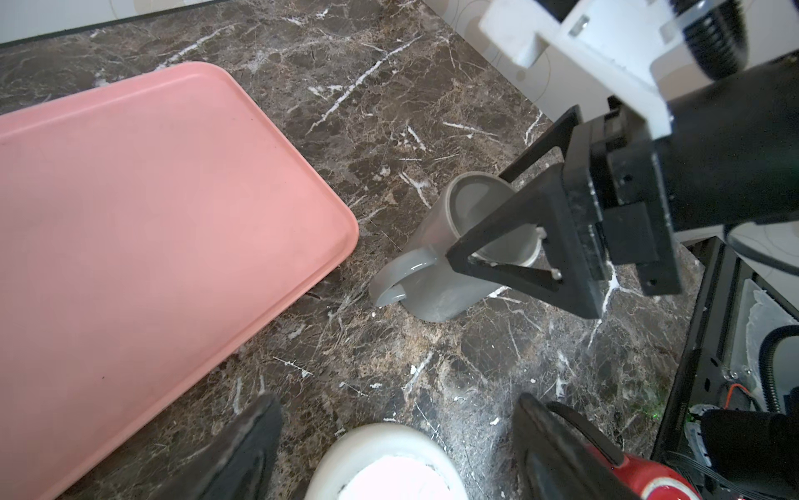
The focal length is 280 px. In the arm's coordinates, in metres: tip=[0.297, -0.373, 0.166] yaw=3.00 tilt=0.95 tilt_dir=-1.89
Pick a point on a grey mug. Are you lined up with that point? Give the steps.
Grey mug: pixel (431, 303)
Spot straight below the gripper: (347, 405)
Error right in the image ≈ 0.062 m
Error up in the image ≈ 0.071 m
Image right, in the arm's axes = (cos(yaw), sin(yaw)) = (cos(3.00), sin(3.00)) = (-0.990, 0.141)
Image up, in the arm's axes = (-sin(yaw), cos(yaw)) = (-0.141, -0.990)
Move = error right · image right + error up · image up = 0.062 · (-0.990, 0.141) + 0.071 · (-0.141, -0.990) = (-0.071, -0.062) m
New position = tip + move = (0.297, -0.373) + (-0.071, -0.062) = (0.226, -0.435) m
Distance to move = √((-0.071)² + (-0.062)²) = 0.094 m
Lined up (within 0.02 m)? 0.094 ≥ 0.02, so no
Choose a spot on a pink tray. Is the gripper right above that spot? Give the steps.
Pink tray: pixel (173, 224)
Spot straight below the gripper: (347, 405)
Error right in the image ≈ -0.161 m
Error up in the image ≈ 0.132 m
Image right, in the arm's axes = (cos(yaw), sin(yaw)) = (cos(3.00), sin(3.00)) = (-0.990, 0.141)
Image up, in the arm's axes = (-sin(yaw), cos(yaw)) = (-0.141, -0.990)
Move = error right · image right + error up · image up = -0.161 · (-0.990, 0.141) + 0.132 · (-0.141, -0.990) = (0.141, -0.153) m
New position = tip + move = (0.297, -0.373) + (0.141, -0.153) = (0.438, -0.526) m
Distance to move = √(0.141² + (-0.153)²) = 0.208 m
Lined up (within 0.02 m)? 0.208 ≥ 0.02, so no
